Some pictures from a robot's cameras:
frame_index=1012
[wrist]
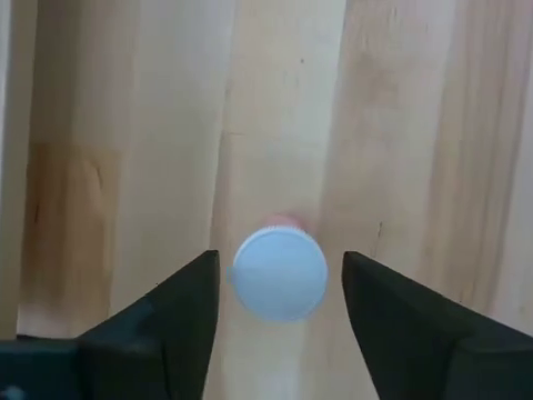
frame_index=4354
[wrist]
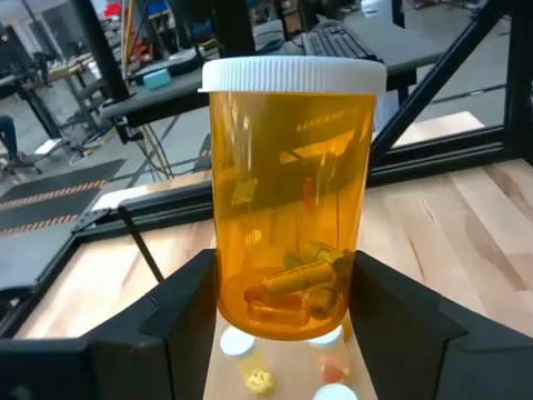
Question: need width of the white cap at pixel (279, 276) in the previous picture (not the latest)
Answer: 1.0 inches

